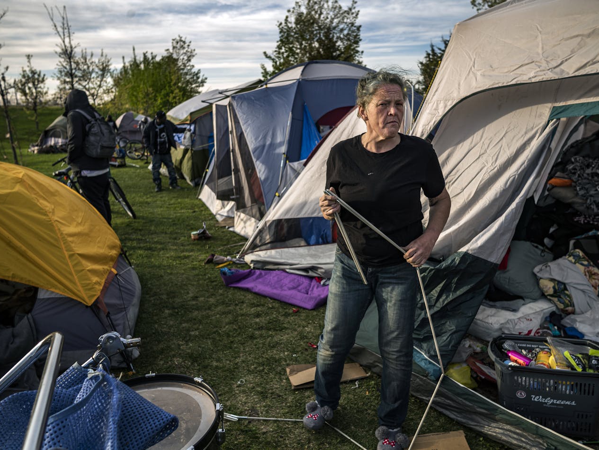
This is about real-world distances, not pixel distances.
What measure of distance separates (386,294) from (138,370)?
6.93 ft

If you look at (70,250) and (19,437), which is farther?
(70,250)

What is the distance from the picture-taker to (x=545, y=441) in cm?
255

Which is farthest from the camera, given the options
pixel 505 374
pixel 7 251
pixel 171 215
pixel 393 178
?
pixel 171 215

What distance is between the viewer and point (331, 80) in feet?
23.6

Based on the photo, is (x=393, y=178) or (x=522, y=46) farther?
(x=522, y=46)

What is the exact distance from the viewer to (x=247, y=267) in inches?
221

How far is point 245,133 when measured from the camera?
6.95m

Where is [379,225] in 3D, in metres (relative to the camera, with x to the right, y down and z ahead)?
(0.40, 0.00, 2.32)

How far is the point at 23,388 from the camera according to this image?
296 cm

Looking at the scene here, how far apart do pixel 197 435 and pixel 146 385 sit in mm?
430

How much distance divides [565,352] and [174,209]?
7.41 m

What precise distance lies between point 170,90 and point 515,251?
87.7 ft

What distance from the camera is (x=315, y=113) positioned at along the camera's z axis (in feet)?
23.4

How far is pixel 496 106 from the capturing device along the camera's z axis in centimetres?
340

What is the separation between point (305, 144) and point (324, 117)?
97 centimetres

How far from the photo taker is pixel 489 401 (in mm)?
2769

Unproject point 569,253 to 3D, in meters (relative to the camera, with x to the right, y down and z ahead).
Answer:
(2.38, 0.25, 4.08)

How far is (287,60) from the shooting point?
20.4 metres

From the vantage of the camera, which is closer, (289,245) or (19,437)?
(19,437)

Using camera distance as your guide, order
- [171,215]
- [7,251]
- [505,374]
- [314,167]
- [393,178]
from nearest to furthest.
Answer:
[393,178], [505,374], [7,251], [314,167], [171,215]

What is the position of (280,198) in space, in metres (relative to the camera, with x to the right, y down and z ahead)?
(-0.23, -0.33, 5.78)

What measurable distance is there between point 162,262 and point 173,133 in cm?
607
